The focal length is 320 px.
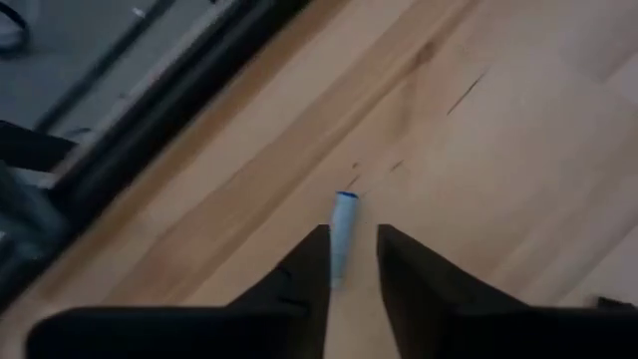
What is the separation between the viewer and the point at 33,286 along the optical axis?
17.2cm

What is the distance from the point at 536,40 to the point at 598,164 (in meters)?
0.062

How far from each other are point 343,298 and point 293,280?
8.6cm

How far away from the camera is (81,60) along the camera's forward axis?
4.049ft

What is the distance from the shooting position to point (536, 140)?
141 millimetres

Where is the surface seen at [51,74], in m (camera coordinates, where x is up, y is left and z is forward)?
(0.423, 1.055, 1.248)

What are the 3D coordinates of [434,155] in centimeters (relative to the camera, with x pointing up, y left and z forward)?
(1.2, -5.1, 14.7)

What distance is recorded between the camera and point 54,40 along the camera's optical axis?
126.9cm

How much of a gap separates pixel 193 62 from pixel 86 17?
152.4cm

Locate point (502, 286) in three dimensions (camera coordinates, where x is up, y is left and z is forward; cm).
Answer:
(-4.4, -7.6, 13.4)

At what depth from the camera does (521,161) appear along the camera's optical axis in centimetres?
14.0

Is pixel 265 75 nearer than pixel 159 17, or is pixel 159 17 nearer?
pixel 265 75

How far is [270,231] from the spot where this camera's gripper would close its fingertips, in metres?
0.056

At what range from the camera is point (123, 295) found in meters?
0.162

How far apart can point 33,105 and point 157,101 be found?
4.996ft

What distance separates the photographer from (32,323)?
168mm

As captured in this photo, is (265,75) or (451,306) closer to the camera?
(451,306)

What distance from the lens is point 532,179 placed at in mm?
139

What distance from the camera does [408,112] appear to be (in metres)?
0.152

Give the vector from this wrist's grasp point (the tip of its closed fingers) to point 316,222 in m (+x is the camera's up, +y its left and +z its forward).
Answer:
(0.000, 0.012, 0.042)

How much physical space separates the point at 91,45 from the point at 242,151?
4.802 ft

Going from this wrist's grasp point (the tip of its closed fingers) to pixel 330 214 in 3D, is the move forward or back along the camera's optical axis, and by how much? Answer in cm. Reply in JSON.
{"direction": "forward", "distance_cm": 4.1}

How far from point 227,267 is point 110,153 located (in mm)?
81

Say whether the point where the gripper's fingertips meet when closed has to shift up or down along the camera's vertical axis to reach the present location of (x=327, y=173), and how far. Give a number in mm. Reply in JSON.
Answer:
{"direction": "up", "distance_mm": 24}

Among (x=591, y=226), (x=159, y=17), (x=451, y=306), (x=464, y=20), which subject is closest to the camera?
(x=451, y=306)

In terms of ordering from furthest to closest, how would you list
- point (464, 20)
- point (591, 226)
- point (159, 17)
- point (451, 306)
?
point (159, 17) → point (464, 20) → point (591, 226) → point (451, 306)
